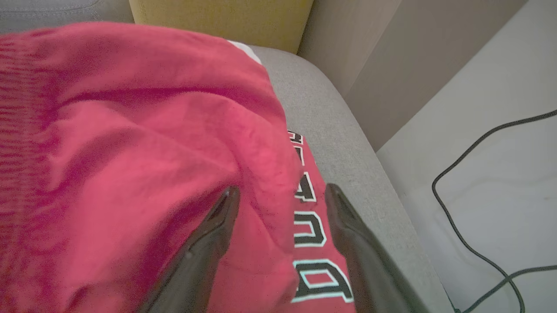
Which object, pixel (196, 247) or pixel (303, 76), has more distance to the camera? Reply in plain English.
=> Farther: pixel (303, 76)
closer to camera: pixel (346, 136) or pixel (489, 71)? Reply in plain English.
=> Pixel (346, 136) sits closer.
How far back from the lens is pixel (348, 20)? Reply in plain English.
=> I'd estimate 322 mm.
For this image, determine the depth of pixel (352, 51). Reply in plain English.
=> Somewhere near 326 mm.
